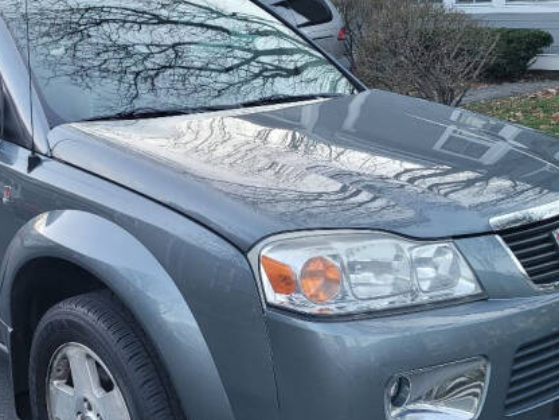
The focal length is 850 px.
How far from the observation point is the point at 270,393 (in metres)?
2.17

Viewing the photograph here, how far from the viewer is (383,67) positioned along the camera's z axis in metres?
8.59

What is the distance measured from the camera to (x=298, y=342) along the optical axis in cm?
210

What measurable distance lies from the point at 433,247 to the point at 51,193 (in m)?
1.22

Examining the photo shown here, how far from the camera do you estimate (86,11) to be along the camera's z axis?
3367mm

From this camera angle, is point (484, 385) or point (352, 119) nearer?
point (484, 385)

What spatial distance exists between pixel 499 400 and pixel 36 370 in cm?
151

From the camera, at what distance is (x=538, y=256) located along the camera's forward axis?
244 cm

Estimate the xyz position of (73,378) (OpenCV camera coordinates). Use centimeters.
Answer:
(-68, 55, 273)

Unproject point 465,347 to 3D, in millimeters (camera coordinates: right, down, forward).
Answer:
(463, 346, 2180)

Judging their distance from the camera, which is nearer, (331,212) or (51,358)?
(331,212)

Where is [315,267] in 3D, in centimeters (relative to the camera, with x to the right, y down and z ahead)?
(9, 14, 216)

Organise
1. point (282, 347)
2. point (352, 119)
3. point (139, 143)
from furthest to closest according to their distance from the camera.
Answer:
point (352, 119), point (139, 143), point (282, 347)

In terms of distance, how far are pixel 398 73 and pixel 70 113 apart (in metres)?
5.80

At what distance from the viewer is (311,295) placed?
214cm

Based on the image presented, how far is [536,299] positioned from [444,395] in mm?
381

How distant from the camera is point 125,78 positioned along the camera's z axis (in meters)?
3.14

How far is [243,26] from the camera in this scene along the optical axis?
12.6 ft

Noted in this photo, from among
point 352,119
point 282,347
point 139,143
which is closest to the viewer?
point 282,347

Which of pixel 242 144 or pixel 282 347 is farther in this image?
pixel 242 144

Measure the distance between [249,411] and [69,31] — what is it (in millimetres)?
1719

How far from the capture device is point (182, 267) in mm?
2292

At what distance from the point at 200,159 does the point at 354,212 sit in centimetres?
54
